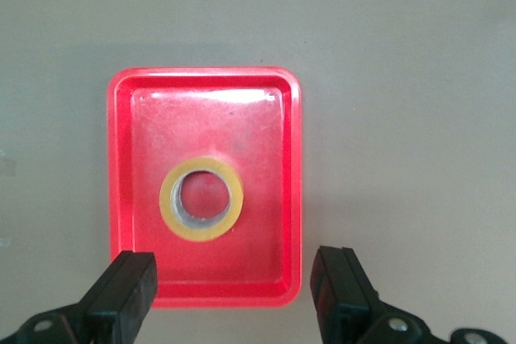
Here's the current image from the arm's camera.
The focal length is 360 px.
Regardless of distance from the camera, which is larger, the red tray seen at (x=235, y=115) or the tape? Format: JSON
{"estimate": "red tray"}
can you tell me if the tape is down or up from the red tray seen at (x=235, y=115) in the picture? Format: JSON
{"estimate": "down"}
